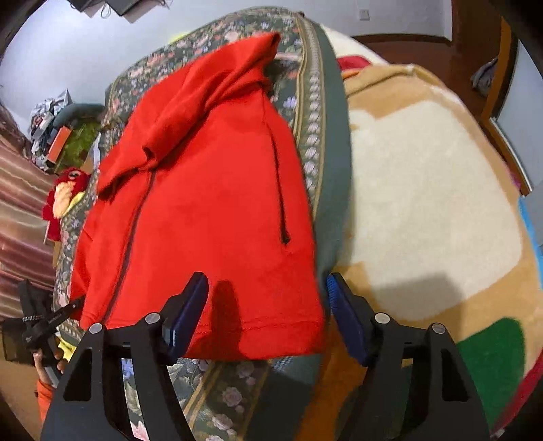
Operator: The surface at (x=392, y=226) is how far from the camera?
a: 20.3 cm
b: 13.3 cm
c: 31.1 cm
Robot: b
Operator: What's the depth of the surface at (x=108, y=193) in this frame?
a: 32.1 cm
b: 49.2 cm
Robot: a
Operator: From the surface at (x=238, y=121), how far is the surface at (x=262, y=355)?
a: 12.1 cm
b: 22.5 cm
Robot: b
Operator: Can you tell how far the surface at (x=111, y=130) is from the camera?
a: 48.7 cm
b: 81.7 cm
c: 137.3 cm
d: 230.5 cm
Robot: a
